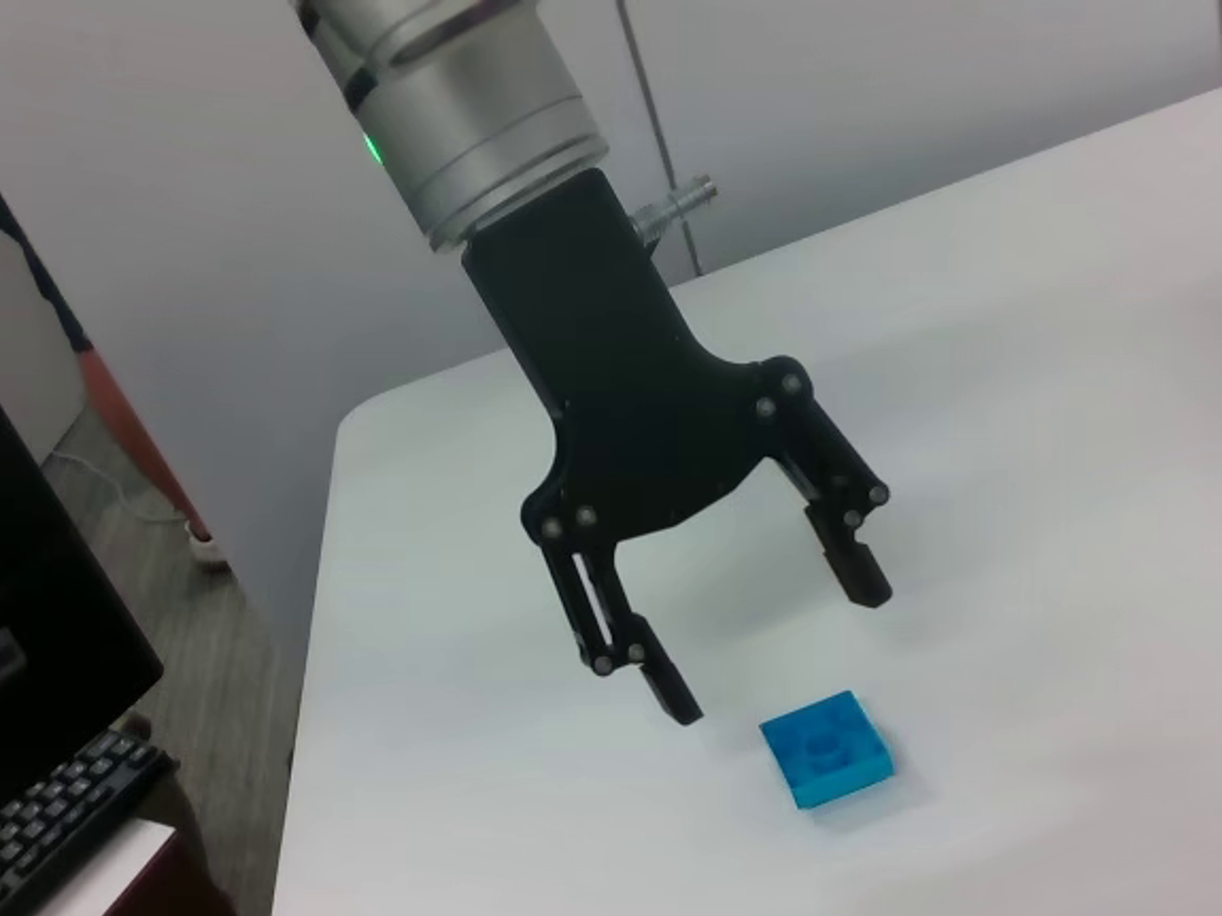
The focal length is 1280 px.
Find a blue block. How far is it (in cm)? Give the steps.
Pixel: (825, 755)
Edges: (781, 769), (875, 731)
Span in pixels = sqrt((875 - 781)**2 + (769 - 731)**2) = 101 px
True span ~ 3.1 cm
Distance = focal length * true span / span in pixels = 1280 * 3.1 / 101 = 39.3 cm
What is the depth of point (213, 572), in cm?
219.6
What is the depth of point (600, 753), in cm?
44.4
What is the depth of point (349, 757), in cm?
49.1
